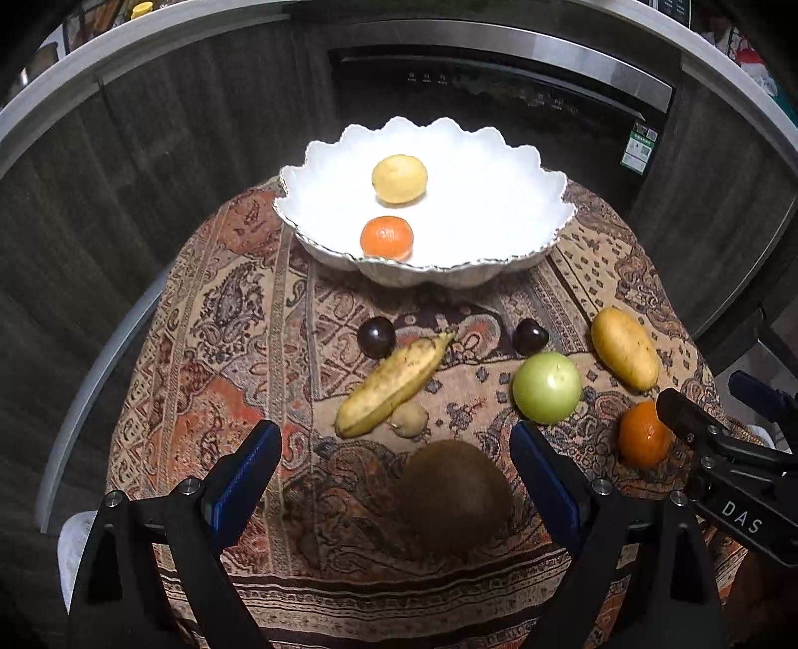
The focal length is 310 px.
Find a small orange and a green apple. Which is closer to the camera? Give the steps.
Small orange: pixel (386, 235), depth ≈ 24.1 cm
Green apple: pixel (547, 386), depth ≈ 17.0 cm
Depths: 17.0 < 24.1
Answer: green apple
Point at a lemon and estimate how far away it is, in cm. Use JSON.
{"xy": [397, 176], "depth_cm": 28.3}
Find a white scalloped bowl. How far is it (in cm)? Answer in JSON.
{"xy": [492, 212], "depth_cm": 30.4}
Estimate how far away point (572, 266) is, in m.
0.27
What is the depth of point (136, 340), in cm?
35.7
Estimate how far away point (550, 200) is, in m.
0.25
